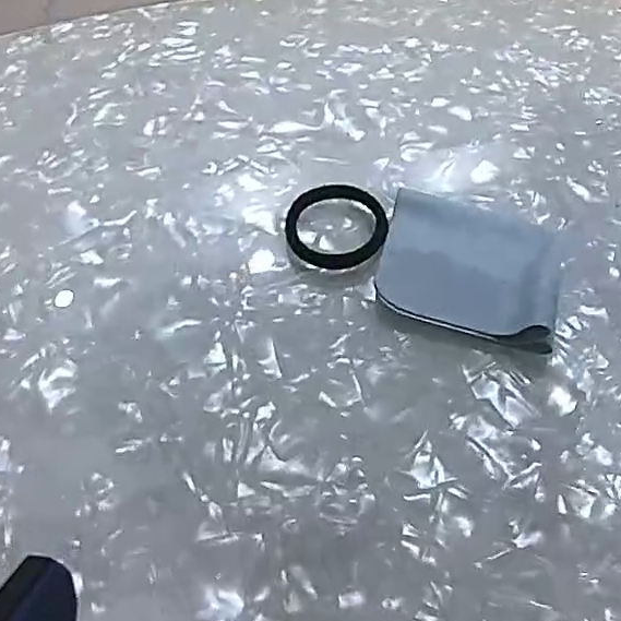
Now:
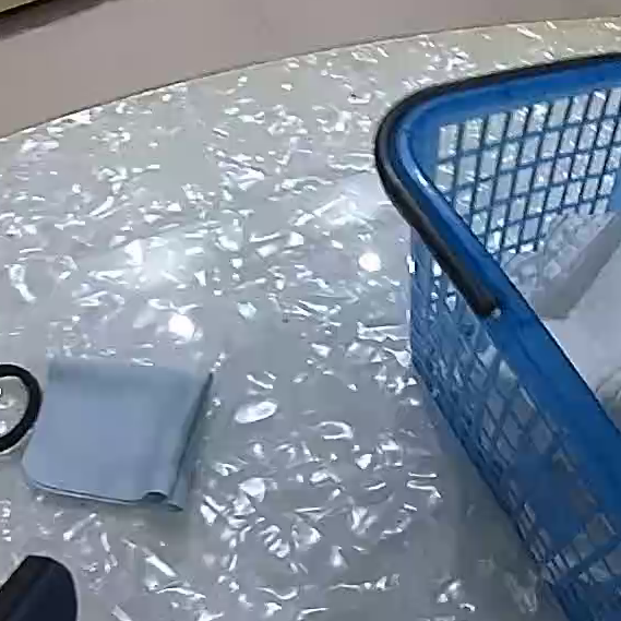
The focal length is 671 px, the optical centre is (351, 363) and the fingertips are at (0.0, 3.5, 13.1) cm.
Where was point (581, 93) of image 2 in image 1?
out of view
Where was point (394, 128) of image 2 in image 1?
out of view
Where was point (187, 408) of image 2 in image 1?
[551, 257]
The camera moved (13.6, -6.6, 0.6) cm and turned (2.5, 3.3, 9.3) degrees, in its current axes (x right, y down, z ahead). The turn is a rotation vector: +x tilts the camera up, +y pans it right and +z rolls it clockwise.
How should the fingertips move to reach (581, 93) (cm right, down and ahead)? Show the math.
Same point in image 1: out of view, so can't triangulate
Depth by eye ≈ 24.5 cm
Right of the camera ≈ 9.3 cm
Down from the camera ≈ -11.0 cm
From the fingertips = (right, down, depth) - fingertips = (9.3, -11.0, 24.5) - (0.0, 3.5, 13.1) = (9.3, -14.5, 11.4) cm
Between the fingers? no
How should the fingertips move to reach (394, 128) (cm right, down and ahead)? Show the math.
Same point in image 1: out of view, so can't triangulate
Depth by eye ≈ 21.2 cm
Right of the camera ≈ 1.4 cm
Down from the camera ≈ -7.8 cm
From the fingertips = (right, down, depth) - fingertips = (1.4, -7.8, 21.2) - (0.0, 3.5, 13.1) = (1.4, -11.3, 8.1) cm
Between the fingers? no
